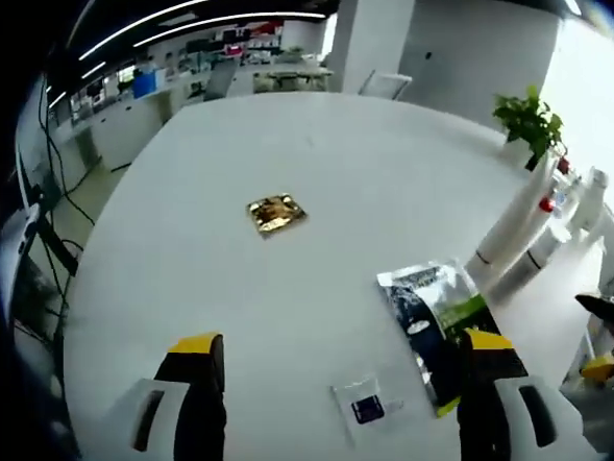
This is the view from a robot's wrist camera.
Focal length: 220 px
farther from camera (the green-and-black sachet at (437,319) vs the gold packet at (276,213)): the gold packet
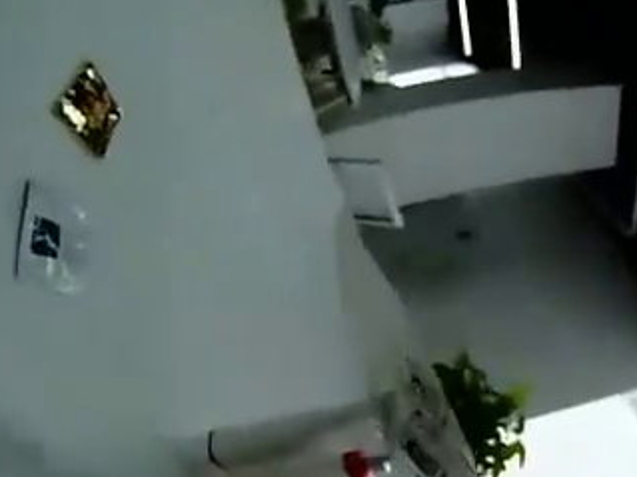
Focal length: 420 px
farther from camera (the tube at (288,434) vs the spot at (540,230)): the spot at (540,230)
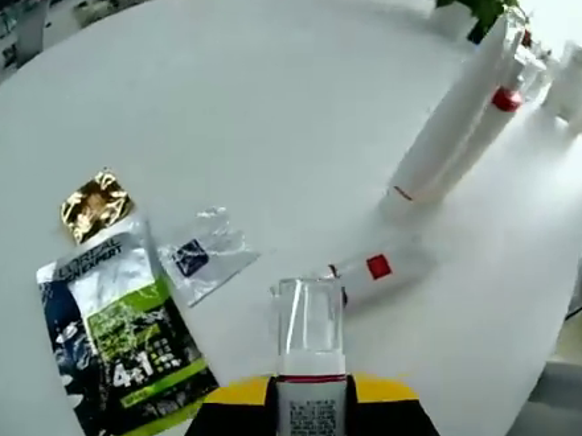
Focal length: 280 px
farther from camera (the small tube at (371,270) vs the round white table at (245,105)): the round white table
